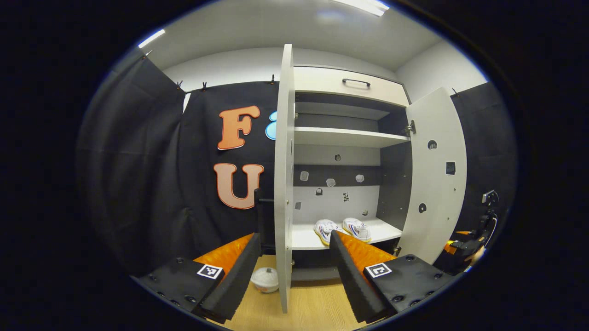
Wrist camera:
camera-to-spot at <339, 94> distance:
464 mm
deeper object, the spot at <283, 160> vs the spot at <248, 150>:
The spot at <248, 150>
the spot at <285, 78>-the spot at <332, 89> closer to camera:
The spot at <285, 78>
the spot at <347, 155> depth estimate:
738 mm
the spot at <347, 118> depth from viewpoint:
717 mm
